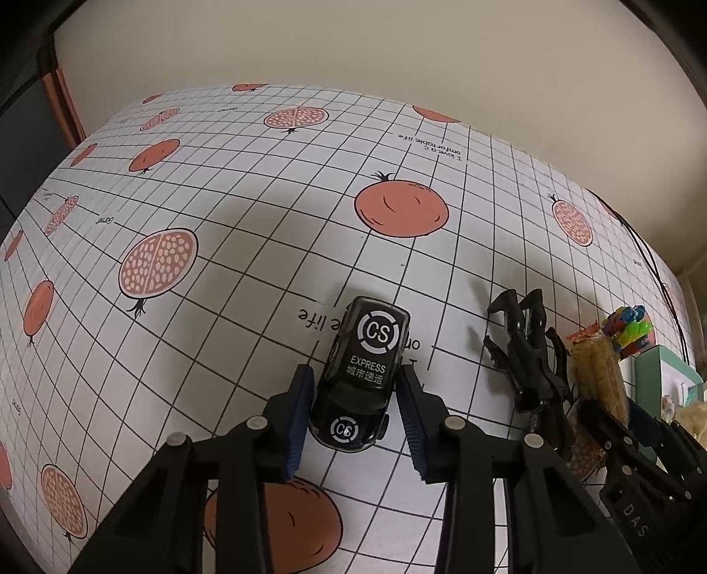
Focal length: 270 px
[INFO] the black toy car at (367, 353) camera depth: 10 centimetres
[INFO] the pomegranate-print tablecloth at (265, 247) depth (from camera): 16 centimetres
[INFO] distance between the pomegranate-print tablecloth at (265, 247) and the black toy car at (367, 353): 10 centimetres
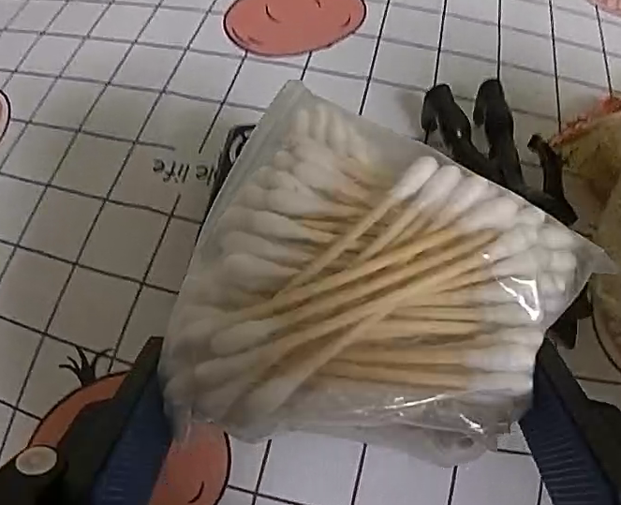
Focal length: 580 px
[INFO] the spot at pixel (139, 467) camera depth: 9 centimetres
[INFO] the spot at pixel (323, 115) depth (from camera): 12 centimetres
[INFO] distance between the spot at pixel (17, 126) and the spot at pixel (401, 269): 21 centimetres
